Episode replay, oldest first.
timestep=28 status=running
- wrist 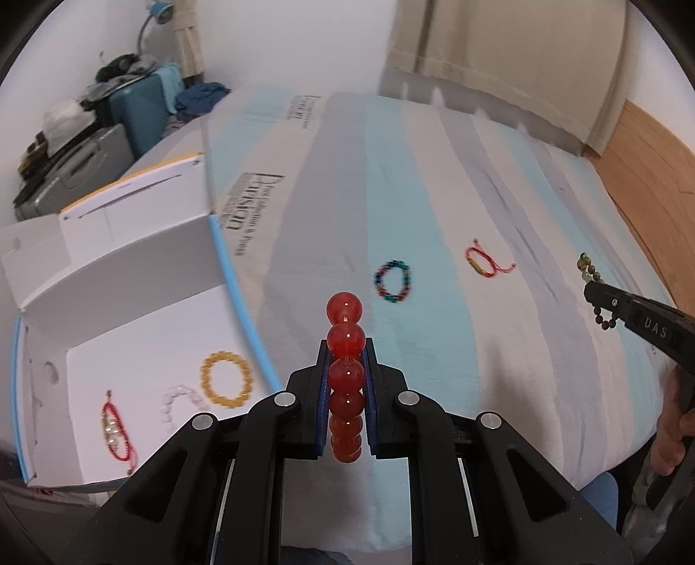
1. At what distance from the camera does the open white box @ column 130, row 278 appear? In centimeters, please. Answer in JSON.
{"result_cm": 25.0}
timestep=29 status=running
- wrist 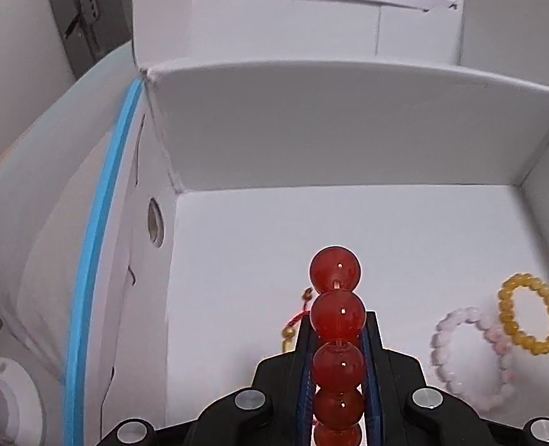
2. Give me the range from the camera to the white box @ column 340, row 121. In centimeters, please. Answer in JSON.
{"result_cm": 26.4}
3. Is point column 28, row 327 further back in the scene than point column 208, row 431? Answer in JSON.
{"result": true}
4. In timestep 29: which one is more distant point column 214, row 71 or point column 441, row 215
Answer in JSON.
{"result": "point column 441, row 215"}
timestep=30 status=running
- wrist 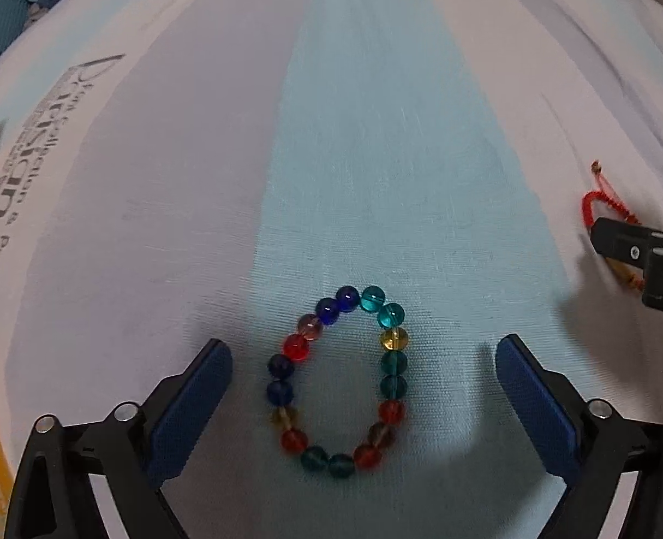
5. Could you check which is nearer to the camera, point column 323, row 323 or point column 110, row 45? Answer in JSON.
{"result": "point column 323, row 323"}
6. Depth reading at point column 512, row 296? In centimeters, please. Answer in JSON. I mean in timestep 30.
{"result_cm": 13.3}
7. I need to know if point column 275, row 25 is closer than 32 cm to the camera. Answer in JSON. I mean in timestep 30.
{"result": true}
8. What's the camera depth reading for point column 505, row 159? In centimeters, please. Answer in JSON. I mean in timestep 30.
{"result_cm": 16.7}
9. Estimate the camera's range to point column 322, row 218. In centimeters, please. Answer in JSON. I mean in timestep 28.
{"result_cm": 45.5}
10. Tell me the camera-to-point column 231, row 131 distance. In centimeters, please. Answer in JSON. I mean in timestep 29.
{"result_cm": 26.6}
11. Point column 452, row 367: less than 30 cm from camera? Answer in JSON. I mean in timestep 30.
{"result": true}
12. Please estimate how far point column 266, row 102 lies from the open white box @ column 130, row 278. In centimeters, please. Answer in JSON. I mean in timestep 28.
{"result_cm": 88.2}
